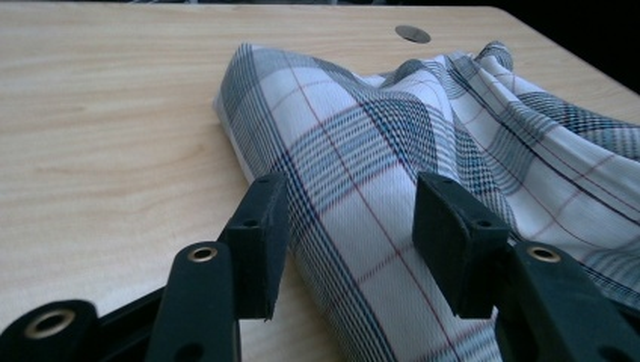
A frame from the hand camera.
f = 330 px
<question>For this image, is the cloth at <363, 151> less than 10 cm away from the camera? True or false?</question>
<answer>False.</answer>
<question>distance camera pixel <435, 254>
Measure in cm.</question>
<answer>Roughly 9 cm.</answer>
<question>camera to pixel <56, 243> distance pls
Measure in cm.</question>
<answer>Roughly 17 cm.</answer>
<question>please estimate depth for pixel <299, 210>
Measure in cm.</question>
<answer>Estimated at 16 cm.</answer>
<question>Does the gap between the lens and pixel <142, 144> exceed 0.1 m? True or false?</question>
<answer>True.</answer>
